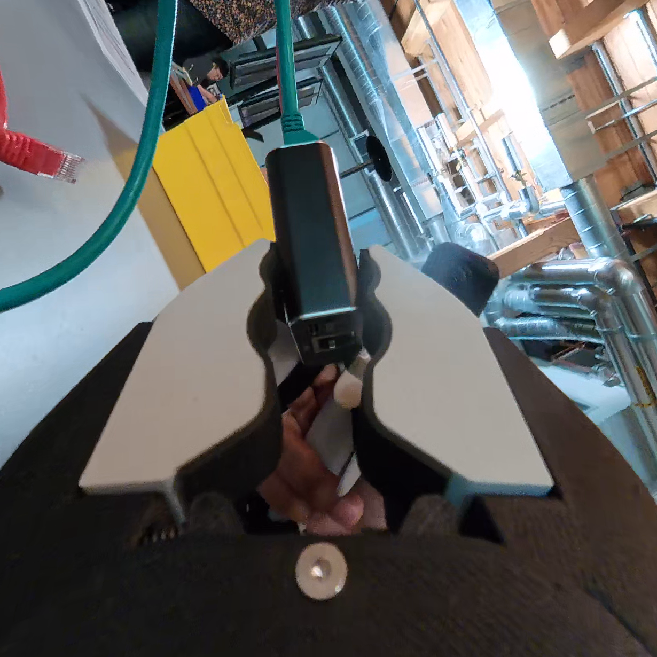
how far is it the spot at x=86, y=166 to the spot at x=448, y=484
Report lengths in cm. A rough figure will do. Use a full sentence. The 3D distance between the spot at x=86, y=166 and the spot at x=448, y=484 comes to 27 cm.
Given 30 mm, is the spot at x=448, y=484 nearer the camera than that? nope
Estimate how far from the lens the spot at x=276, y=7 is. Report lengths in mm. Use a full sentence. The range from the camera to the spot at x=276, y=7 is 123 mm.
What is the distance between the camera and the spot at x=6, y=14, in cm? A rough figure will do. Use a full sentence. The spot at x=6, y=14 has a depth from the camera of 23 cm.
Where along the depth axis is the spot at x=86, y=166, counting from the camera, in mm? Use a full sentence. The z-distance from the camera to the spot at x=86, y=166 is 249 mm.
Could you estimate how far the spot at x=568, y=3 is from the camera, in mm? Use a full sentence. Measured from the camera, the spot at x=568, y=3 is 2833 mm away.
